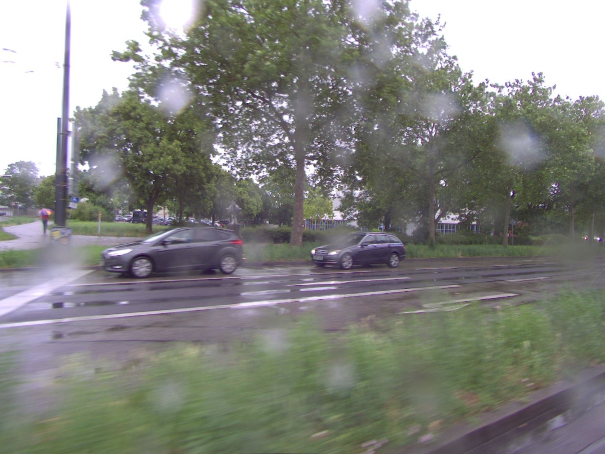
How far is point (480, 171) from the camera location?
31152 mm

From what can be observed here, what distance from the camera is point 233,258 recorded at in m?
11.8

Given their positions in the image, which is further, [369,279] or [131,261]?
[369,279]

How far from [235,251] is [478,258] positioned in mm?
20632

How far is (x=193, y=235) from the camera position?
1114 cm

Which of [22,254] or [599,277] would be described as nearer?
[599,277]

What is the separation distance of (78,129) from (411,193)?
950 inches

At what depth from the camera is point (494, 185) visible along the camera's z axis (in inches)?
1268

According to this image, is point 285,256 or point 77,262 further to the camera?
point 285,256

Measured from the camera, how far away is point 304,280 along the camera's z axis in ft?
33.7

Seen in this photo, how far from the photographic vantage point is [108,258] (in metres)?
9.74

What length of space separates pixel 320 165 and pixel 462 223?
44.5 meters

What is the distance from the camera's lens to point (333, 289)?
913cm

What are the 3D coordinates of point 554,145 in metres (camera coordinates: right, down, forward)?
(22.48, -7.03, 34.44)

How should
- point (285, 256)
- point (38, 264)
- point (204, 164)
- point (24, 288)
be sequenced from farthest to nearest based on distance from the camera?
1. point (204, 164)
2. point (285, 256)
3. point (38, 264)
4. point (24, 288)

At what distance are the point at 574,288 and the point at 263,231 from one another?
2544cm

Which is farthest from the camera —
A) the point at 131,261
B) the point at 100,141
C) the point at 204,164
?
the point at 204,164

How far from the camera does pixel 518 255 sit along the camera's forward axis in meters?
30.5

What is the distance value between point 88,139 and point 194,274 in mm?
25195

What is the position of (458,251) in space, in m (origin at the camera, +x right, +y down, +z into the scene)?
(10.14, 1.54, 24.88)

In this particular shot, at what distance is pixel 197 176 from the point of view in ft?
119

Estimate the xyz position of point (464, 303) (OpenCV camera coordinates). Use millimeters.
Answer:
(1977, 904, 4646)

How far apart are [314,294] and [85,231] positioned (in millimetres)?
26590
